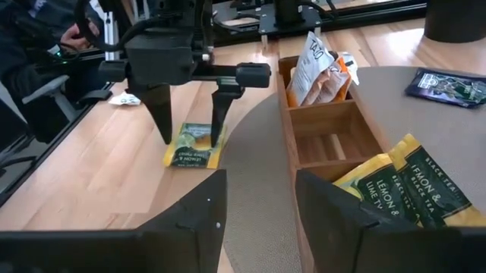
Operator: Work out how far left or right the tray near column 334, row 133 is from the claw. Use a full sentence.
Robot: The left-right offset of the tray near column 334, row 133 with respect to the end effector is 9 cm to the right.
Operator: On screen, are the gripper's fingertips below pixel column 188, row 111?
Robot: Yes.
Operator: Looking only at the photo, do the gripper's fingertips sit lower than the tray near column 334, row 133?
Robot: Yes.
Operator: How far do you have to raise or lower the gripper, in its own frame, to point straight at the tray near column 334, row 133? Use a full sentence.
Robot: In the gripper frame, the vertical correction needed to align with the tray near column 334, row 133 is 3 cm down.
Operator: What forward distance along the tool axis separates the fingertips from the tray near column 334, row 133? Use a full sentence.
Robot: Depth-wise, along the approach, the tray near column 334, row 133 lies in front of the fingers by 15 cm.
